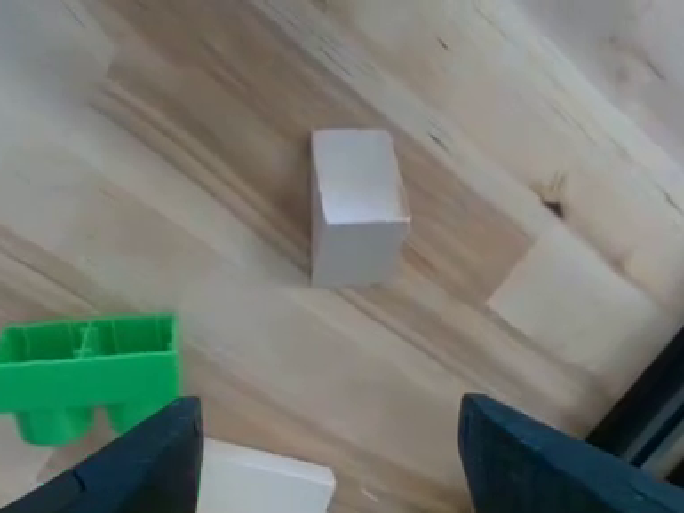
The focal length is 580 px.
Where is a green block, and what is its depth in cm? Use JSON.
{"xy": [68, 366], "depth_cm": 18.7}
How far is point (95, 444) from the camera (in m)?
0.235
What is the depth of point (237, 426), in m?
0.242
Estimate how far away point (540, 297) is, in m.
0.244
